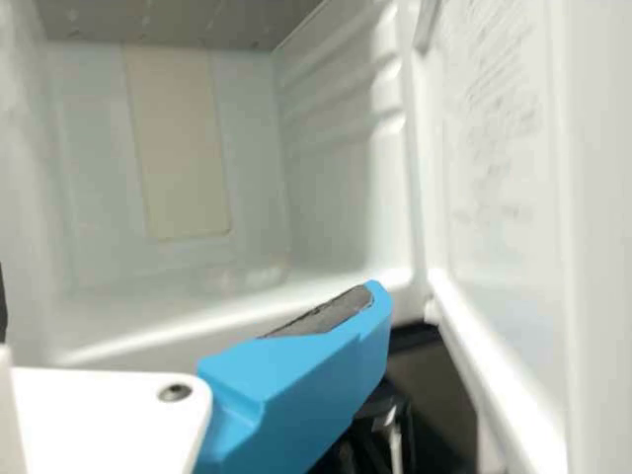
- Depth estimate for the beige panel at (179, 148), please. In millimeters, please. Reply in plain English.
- About 537 mm.
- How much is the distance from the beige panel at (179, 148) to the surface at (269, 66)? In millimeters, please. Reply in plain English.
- It comes to 153 mm.
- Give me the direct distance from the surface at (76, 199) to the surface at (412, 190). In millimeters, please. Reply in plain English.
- The distance is about 375 mm.
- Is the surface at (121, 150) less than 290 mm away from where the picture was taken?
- No.
